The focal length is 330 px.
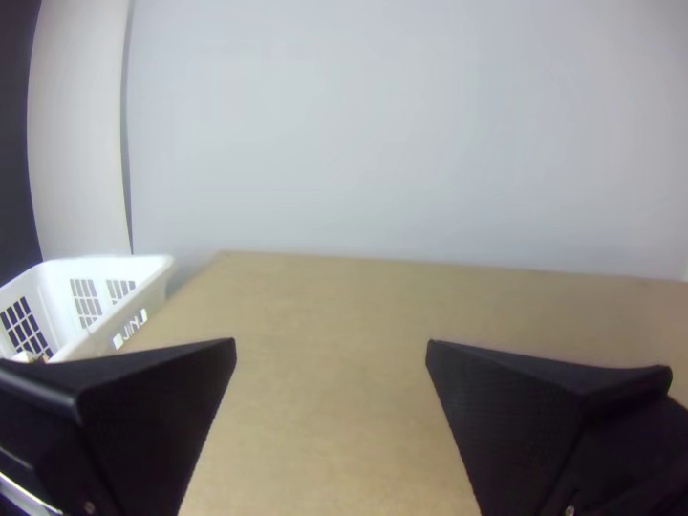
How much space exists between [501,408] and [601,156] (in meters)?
0.897

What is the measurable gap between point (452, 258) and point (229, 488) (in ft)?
2.314

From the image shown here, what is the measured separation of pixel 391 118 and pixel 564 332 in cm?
53.2

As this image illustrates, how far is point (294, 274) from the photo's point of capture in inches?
18.38

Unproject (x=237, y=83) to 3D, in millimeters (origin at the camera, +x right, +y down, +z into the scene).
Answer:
(-238, -400, 649)

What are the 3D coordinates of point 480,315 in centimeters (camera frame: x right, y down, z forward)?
(16.9, 7.1, 38.0)

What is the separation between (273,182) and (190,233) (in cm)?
26.6

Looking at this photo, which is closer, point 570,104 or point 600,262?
point 570,104

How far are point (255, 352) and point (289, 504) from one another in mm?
162

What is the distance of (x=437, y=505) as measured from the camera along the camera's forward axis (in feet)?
0.511

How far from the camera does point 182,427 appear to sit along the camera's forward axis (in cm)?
6.8

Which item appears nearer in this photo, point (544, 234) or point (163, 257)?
point (163, 257)

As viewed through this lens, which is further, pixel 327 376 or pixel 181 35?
pixel 181 35

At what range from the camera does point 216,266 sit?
483 millimetres

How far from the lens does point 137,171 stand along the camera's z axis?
73.4 cm

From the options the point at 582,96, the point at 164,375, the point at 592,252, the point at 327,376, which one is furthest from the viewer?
the point at 592,252

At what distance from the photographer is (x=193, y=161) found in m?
0.719

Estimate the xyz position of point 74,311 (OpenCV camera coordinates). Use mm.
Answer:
(-556, 110, 507)

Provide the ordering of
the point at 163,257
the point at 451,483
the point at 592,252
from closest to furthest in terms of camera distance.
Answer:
1. the point at 451,483
2. the point at 163,257
3. the point at 592,252

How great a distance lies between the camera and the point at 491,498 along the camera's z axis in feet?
0.206

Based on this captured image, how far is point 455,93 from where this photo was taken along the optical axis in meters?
0.623

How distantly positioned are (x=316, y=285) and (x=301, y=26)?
22.56 inches

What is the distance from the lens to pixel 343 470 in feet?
0.602
